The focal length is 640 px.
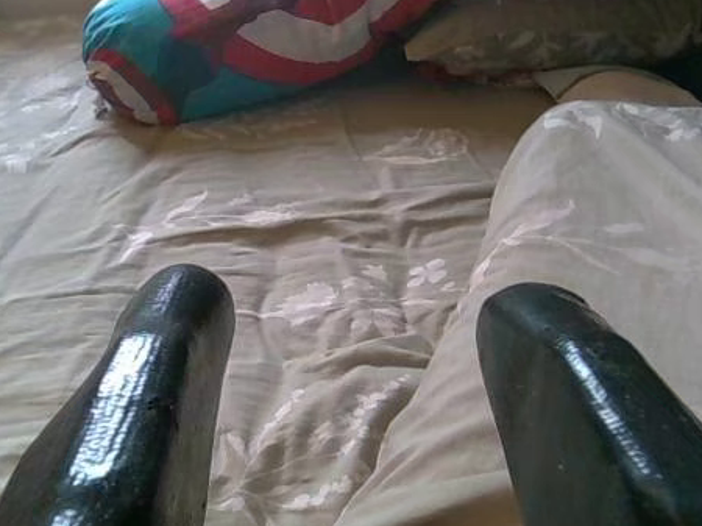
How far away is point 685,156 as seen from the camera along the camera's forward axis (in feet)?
1.902

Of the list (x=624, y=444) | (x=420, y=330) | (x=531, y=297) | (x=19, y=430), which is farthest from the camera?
(x=420, y=330)

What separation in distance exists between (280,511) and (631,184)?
1.312 feet

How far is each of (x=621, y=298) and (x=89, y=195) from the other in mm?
619

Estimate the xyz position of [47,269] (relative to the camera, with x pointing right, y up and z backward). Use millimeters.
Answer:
(-330, -7, -662)

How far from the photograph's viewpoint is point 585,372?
2.93 inches

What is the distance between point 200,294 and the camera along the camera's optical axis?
0.299 feet

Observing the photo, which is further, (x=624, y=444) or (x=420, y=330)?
(x=420, y=330)

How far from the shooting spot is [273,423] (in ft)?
1.608

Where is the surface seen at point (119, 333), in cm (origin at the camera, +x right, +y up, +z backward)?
(-3.0, -0.9, -8.0)

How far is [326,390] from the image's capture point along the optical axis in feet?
1.685

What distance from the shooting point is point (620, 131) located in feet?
2.008

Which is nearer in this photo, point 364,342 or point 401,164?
point 364,342

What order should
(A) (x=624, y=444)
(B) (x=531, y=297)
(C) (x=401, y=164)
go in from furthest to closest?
(C) (x=401, y=164), (B) (x=531, y=297), (A) (x=624, y=444)

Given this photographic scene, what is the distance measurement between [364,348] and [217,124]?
473 millimetres

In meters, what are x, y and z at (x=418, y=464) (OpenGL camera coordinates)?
(0.038, -0.115, -0.357)

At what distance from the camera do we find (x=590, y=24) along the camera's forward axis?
2.850 feet

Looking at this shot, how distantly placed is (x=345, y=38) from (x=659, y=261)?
541mm

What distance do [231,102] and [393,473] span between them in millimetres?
651

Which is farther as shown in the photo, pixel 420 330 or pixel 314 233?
pixel 314 233

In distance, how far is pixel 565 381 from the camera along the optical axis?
0.076 m

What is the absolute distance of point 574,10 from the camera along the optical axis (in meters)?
0.858

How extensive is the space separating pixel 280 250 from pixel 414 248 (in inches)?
5.68
